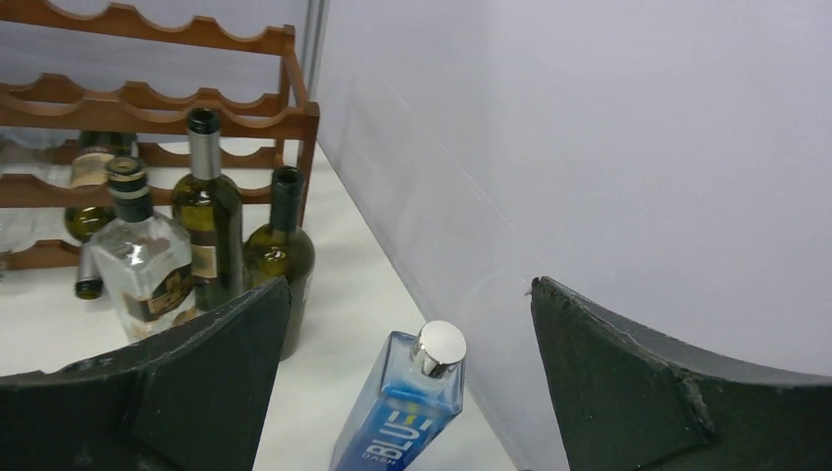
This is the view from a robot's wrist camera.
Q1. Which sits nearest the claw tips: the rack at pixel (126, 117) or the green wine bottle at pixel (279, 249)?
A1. the green wine bottle

